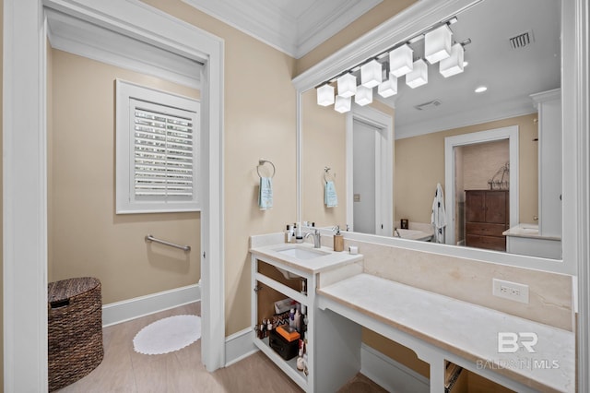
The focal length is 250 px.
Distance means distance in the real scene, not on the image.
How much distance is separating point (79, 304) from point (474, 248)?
252cm

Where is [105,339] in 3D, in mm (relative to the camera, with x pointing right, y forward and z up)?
(-1661, 2164, -1257)

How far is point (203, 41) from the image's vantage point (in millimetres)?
1753

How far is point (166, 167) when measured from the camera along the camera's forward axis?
9.10 ft

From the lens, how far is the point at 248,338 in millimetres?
1983

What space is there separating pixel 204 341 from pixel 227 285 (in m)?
0.43

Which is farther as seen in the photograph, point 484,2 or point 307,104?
point 307,104

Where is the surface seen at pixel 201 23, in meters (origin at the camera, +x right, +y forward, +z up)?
(-0.67, 1.77, 1.24)

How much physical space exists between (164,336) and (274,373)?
113cm

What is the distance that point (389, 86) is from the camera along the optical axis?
1.68 meters

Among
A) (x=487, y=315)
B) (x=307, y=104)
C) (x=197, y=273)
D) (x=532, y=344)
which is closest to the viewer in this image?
(x=532, y=344)

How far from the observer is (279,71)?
2234mm

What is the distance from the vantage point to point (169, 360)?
1.90m

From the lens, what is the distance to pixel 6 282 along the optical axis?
3.77 ft

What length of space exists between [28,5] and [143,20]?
51 centimetres

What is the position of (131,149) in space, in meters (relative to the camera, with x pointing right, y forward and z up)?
(-1.68, 2.53, 0.48)

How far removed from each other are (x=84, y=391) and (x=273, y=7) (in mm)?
3075

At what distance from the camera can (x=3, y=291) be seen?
1.14 meters

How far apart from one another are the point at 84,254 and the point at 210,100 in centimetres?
189

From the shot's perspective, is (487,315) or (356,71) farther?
(356,71)

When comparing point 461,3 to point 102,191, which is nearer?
point 461,3

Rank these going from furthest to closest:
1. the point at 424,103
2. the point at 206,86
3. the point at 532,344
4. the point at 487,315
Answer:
1. the point at 206,86
2. the point at 424,103
3. the point at 487,315
4. the point at 532,344

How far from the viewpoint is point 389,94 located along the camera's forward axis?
168 centimetres
